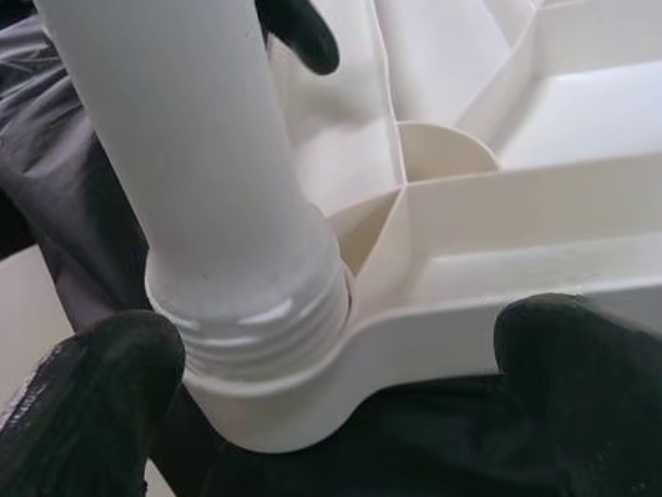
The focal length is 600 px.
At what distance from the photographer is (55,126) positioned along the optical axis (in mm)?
307

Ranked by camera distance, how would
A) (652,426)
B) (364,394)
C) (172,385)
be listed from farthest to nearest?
(364,394) > (172,385) > (652,426)

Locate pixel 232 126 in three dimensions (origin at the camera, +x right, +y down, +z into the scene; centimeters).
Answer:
(-1.8, -2.3, 11.2)

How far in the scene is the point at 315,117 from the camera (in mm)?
258

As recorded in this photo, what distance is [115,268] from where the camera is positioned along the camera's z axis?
9.34 inches

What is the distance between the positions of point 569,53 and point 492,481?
0.612 feet

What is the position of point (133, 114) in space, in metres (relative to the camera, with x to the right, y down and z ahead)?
(-0.036, -0.024, 0.106)

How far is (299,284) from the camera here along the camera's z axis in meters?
0.135

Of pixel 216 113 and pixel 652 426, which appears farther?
pixel 216 113

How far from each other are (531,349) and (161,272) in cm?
8.2

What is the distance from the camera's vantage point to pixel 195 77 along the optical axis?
103 millimetres

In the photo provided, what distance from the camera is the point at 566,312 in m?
0.086

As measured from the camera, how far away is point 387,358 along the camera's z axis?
15.5 centimetres

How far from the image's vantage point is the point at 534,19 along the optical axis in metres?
0.258

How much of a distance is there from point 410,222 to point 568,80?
4.78 inches

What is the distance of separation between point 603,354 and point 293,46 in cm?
22.5

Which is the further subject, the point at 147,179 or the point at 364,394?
the point at 364,394

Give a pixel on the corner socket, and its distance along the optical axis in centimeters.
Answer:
(250, 364), 13.8 centimeters
